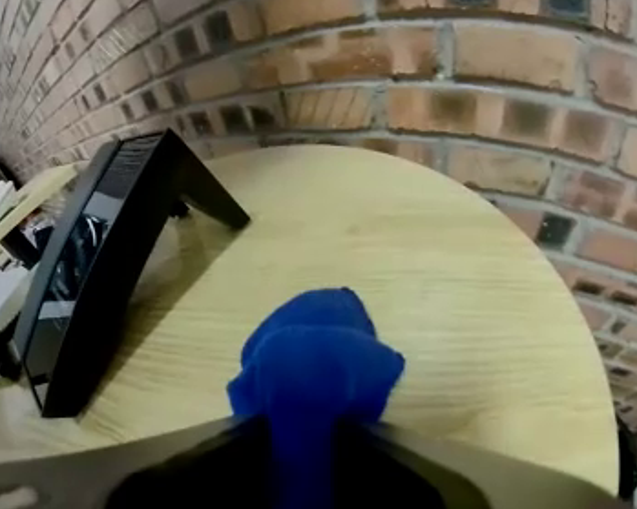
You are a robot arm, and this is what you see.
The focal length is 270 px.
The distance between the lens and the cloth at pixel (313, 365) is 100 millimeters.
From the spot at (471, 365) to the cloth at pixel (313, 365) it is 80 millimeters.
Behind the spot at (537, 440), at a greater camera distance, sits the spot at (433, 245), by 95 millimeters.
